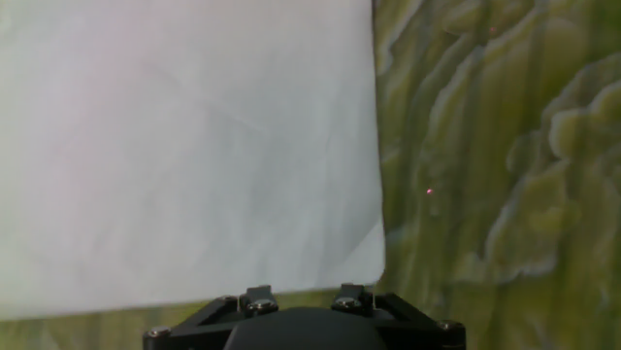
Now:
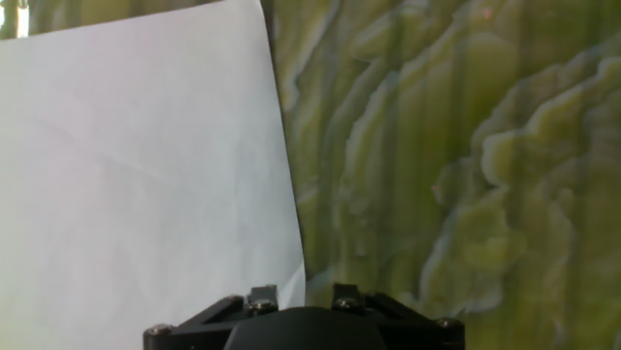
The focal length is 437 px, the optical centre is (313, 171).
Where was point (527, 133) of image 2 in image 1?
[590, 112]
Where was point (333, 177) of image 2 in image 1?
[415, 140]
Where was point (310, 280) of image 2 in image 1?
[386, 236]
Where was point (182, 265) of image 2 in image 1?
[267, 214]
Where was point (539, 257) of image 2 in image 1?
[591, 226]
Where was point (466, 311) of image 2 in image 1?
[523, 274]
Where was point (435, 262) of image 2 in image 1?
[501, 225]
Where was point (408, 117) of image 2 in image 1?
[489, 89]
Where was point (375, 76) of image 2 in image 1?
[462, 49]
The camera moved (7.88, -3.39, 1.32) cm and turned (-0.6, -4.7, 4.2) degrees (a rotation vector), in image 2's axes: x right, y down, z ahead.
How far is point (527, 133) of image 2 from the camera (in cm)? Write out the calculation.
Same point in image 1: (590, 112)
Lens distortion: small
Without the rotation = (590, 112) rotated by (0.6, 4.7, -4.2) degrees = (638, 81)
Shift in x = 638 − 527 = 111 px
Pixels from centre = 638 − 313 = 325 px
Depth = (focal length × move right − pixels from centre × move ahead) / shift = (437 × 7.88 − 325 × 1.32) / 111 = (3443.56 − 429) / 111 = 3014.56 / 111 = 27.2 cm
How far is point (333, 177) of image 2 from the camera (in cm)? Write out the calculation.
Same point in image 1: (415, 140)
Lens distortion: small
Without the rotation = (415, 140) rotated by (0.6, 4.7, -4.2) degrees = (451, 126)
Shift in x = 451 − 333 = 118 px
Pixels from centre = 451 − 313 = 138 px
Depth = (focal length × move right − pixels from centre × move ahead) / shift = (437 × 7.88 − 138 × 1.32) / 118 = (3443.56 − 182.16) / 118 = 3261.4 / 118 = 27.6 cm
